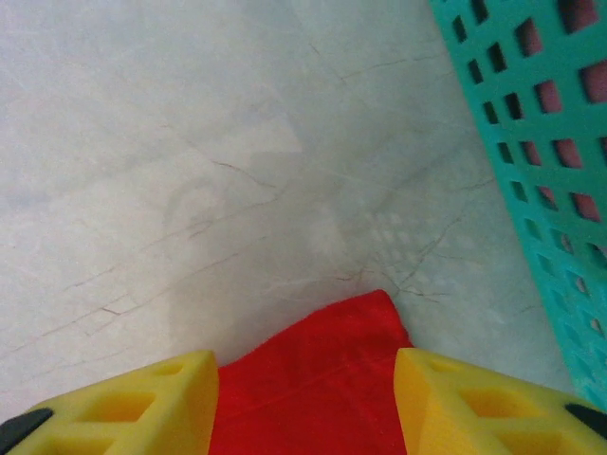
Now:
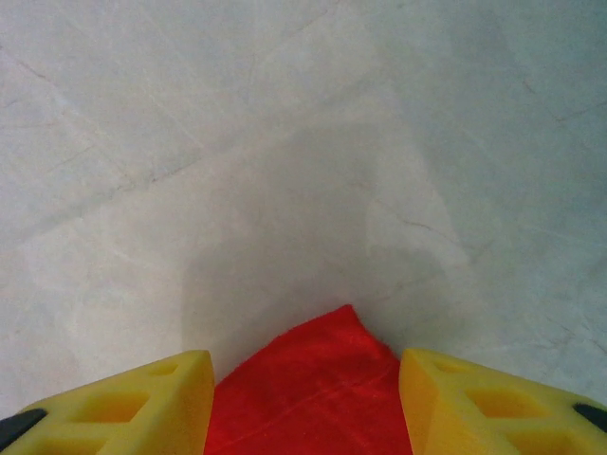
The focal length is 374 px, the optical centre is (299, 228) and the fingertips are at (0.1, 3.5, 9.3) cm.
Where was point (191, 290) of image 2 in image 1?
out of view
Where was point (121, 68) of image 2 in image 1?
out of view
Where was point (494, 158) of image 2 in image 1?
[289, 109]
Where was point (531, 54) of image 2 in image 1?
[314, 18]
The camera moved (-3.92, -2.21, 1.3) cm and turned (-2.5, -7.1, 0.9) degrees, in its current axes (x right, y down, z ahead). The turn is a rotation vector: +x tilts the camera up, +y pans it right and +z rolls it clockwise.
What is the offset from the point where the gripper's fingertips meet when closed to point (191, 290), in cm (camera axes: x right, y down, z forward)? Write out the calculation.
Same point in image 1: out of view, so can't triangulate
Depth by eye: about 10.2 cm
Right of the camera = (x - centre x) * depth / focal length = (191 - 299) * 10.2 / 374 = -2.9 cm
Down from the camera = (y - centre y) * depth / focal length = (290 - 228) * 10.2 / 374 = 1.7 cm
Offset = (right, down, depth) - fingertips = (-2.9, 1.7, 10.2) - (0.1, 3.5, 9.3) = (-3.0, -1.8, 0.9) cm
Would closing now pinch that exact spot? no
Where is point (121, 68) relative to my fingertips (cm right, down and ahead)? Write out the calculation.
Same point in image 1: out of view, so can't triangulate
Depth by eye: about 9.3 cm
Right of the camera = (x - centre x) * depth / focal length = (121 - 299) * 9.3 / 374 = -4.4 cm
Down from the camera = (y - centre y) * depth / focal length = (68 - 228) * 9.3 / 374 = -4.0 cm
Offset = (right, down, depth) - fingertips = (-4.4, -4.0, 9.3) - (0.1, 3.5, 9.3) = (-4.5, -7.5, 0.0) cm
Would closing now pinch that exact spot? no
